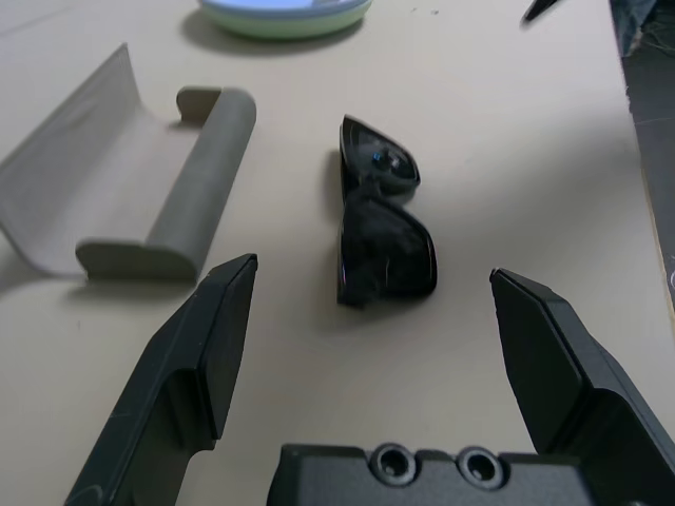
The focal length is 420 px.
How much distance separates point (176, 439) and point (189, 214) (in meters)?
0.15

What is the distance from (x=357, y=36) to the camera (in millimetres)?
435

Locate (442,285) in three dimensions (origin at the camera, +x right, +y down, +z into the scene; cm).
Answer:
(5.6, 1.5, 21.8)

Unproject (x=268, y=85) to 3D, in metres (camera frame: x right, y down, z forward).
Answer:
(-0.059, -0.148, 0.361)

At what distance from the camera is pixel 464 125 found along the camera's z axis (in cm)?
32.0

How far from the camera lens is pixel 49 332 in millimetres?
194

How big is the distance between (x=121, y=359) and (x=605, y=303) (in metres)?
0.24

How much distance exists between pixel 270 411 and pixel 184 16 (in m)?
0.48

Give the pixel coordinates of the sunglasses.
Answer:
[380, 226]

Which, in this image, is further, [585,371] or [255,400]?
[255,400]

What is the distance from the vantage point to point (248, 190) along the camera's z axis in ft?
0.87

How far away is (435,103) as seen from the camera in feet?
1.12

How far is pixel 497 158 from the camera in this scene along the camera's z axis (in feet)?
0.95

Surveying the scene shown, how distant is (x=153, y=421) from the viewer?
7.1 cm

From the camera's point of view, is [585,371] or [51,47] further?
[51,47]

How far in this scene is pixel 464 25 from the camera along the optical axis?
0.45m

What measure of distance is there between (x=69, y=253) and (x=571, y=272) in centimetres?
27.4

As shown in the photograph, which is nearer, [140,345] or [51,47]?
[140,345]

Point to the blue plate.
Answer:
(286, 10)
